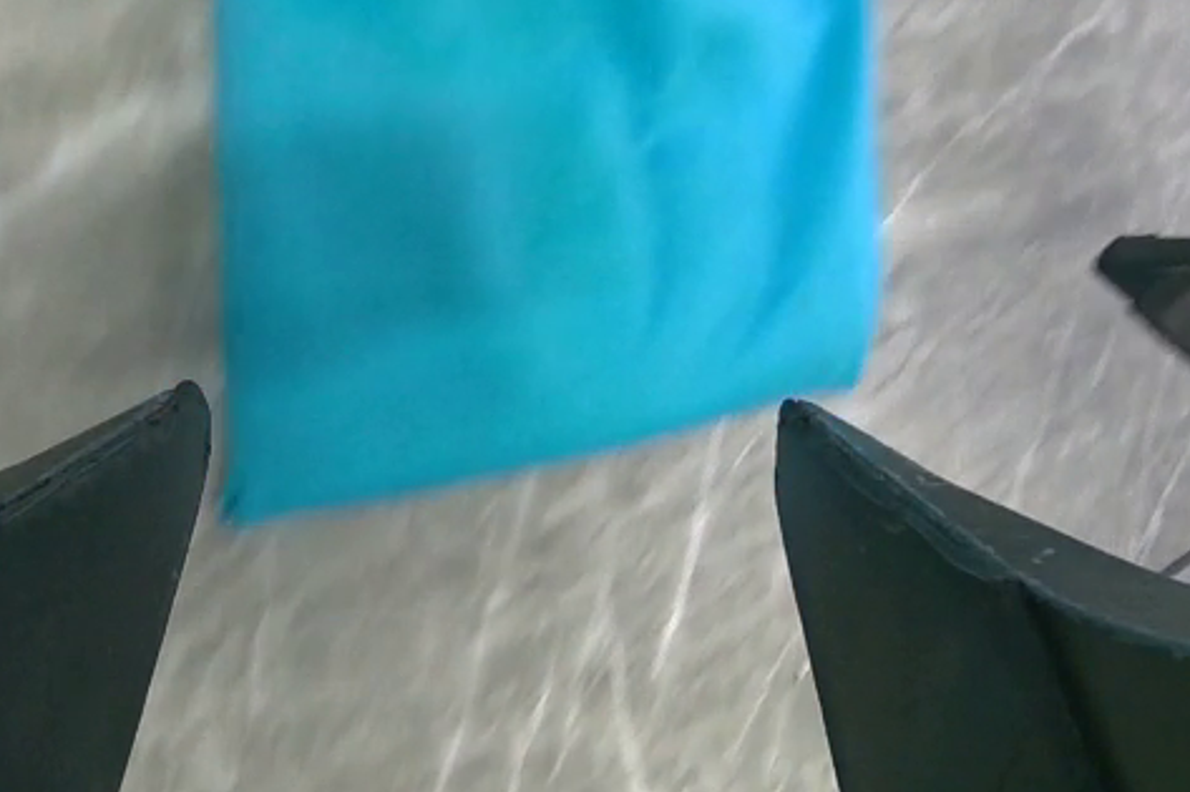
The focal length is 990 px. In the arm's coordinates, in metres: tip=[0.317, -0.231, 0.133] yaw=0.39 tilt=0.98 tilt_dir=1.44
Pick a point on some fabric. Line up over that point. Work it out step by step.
Fabric: at (549, 179)
Going straight down, the gripper lands at: (251, 348)
Error right in the image ≈ 0.080 m
Error up in the image ≈ 0.042 m
Image right, in the arm's axes = (cos(yaw), sin(yaw)) = (cos(0.39), sin(0.39)) = (0.925, 0.380)
Image up, in the arm's axes = (-sin(yaw), cos(yaw)) = (-0.380, 0.925)
Move = error right × image right + error up × image up = 0.080 × (0.925, 0.380) + 0.042 × (-0.380, 0.925) = (0.058, 0.069) m
Goal = tip + move = (0.317, -0.231) + (0.058, 0.069) = (0.375, -0.162) m
Length of the move = √(0.058² + 0.069²) = 0.090 m
Lined up before moving (within 0.02 m)? 0.090 ≥ 0.02, so no
